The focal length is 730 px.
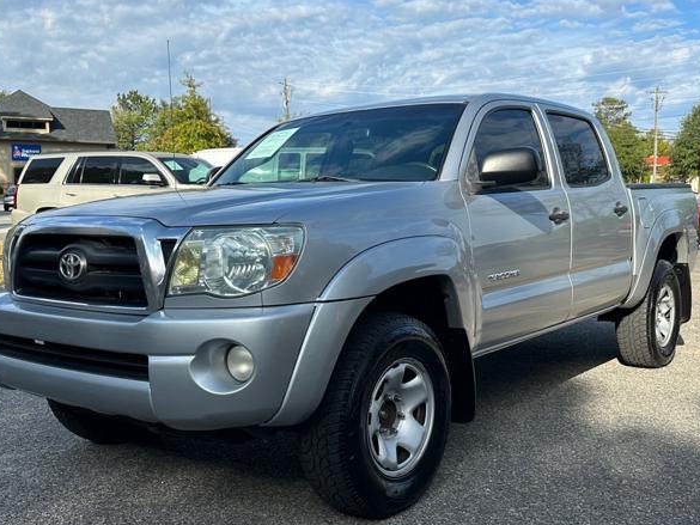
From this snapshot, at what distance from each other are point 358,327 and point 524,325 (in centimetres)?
140

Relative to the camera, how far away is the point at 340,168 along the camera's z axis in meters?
4.04

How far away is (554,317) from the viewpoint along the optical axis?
14.4ft

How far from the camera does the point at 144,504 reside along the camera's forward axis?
3312 mm

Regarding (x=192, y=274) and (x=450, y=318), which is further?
(x=450, y=318)

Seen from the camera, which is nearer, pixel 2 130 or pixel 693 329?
pixel 693 329

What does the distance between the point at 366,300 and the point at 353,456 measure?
62 centimetres

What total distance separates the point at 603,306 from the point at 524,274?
126 cm

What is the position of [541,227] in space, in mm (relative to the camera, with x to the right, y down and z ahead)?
(1087, -197, 4172)

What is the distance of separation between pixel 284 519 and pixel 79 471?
124 centimetres

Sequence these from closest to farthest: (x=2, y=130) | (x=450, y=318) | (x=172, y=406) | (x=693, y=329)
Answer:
1. (x=172, y=406)
2. (x=450, y=318)
3. (x=693, y=329)
4. (x=2, y=130)

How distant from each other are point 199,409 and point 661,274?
4.19 m

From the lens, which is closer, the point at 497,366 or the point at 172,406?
the point at 172,406

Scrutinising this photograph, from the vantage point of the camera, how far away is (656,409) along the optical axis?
467cm

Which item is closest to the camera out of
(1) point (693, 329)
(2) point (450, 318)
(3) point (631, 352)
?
(2) point (450, 318)

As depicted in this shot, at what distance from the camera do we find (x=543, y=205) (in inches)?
167

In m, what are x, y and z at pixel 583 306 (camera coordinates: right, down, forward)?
(1.49, 0.28, 4.68)

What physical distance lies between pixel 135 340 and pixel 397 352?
109 centimetres

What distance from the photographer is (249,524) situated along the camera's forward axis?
309 centimetres

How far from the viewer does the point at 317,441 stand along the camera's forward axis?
2904mm

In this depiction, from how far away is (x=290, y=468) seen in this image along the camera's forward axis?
371 cm

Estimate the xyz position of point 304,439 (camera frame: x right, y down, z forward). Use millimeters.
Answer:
(-182, 711, 2943)

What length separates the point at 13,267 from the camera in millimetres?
3289
